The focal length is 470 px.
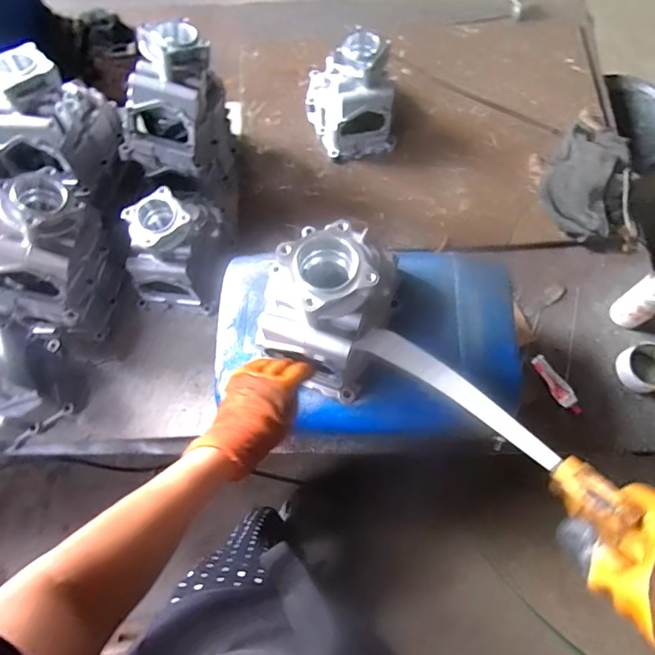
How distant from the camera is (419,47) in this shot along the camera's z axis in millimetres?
1182

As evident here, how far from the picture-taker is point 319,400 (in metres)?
0.682

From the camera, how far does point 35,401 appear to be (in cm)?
79.9

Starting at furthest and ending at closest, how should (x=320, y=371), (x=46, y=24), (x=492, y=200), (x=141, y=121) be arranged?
1. (x=46, y=24)
2. (x=492, y=200)
3. (x=141, y=121)
4. (x=320, y=371)

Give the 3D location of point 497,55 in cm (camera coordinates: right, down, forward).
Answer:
(41.3, -66.2, 117.0)

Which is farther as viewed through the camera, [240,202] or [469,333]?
[240,202]

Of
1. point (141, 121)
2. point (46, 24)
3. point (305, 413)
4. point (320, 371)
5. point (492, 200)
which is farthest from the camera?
point (46, 24)

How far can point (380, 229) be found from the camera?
1030mm

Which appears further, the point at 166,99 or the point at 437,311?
the point at 166,99

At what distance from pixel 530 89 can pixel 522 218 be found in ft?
1.142

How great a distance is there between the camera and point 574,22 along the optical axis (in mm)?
1175

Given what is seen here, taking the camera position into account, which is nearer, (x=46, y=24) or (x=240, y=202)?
(x=240, y=202)

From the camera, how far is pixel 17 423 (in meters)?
0.819

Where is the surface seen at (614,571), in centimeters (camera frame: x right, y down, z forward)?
(17.4, 14.9, 28.9)

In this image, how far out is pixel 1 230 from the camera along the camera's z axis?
2.317 feet

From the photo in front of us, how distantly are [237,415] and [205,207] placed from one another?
55.1 cm

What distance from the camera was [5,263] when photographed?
2.355 ft

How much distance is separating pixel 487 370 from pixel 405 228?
447 mm

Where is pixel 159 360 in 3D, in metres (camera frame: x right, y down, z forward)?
(-0.332, 0.066, 0.928)

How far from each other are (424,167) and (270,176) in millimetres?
348

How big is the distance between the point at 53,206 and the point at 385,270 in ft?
1.691

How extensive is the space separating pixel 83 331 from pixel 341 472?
695 mm

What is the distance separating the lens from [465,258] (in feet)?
2.461
